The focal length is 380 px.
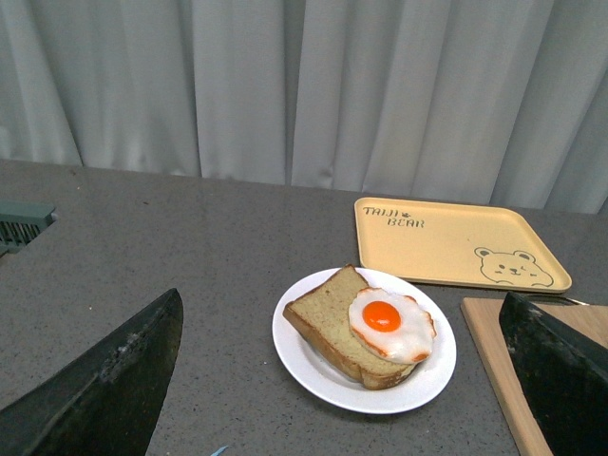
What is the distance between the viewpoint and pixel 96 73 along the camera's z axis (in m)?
0.686

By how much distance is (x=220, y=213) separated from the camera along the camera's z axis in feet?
2.187

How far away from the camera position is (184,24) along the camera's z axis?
24.80 inches

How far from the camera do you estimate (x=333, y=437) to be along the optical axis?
13.66 inches

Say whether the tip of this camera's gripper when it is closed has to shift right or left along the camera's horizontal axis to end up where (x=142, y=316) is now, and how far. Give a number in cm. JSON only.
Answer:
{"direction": "left", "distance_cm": 4.6}

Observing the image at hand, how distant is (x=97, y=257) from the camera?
1.788 ft

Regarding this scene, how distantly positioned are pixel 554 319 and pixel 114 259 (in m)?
0.567

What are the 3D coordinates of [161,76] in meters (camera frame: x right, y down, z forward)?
(-0.253, -0.279, 0.668)

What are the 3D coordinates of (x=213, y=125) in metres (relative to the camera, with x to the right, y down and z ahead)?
(-0.170, -0.203, 0.712)

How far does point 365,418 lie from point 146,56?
647 mm

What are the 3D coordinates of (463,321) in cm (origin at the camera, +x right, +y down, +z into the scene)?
(20.4, 11.3, 48.4)

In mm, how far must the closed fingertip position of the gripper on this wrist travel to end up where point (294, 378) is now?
297

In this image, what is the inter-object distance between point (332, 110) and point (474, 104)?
9.60 inches

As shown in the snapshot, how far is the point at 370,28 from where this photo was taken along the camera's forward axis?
601 mm

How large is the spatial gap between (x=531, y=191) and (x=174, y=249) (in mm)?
672

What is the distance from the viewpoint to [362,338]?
37.0cm

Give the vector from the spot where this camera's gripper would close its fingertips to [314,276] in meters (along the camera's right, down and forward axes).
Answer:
(0.004, 0.037, 0.385)

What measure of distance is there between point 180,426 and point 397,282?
29.9 centimetres

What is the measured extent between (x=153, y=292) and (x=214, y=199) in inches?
10.19

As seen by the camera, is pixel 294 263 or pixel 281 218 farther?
pixel 281 218

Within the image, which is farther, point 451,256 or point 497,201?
point 497,201

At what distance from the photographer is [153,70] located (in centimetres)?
66.0

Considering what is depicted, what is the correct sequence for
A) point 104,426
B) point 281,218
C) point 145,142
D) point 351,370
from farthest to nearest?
point 145,142, point 281,218, point 351,370, point 104,426

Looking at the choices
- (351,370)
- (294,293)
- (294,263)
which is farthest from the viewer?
(294,263)

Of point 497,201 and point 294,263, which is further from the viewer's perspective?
point 497,201

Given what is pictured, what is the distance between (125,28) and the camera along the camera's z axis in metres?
0.615

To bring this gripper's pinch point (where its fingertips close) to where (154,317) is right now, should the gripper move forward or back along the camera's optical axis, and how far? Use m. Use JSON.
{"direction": "back", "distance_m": 0.019}
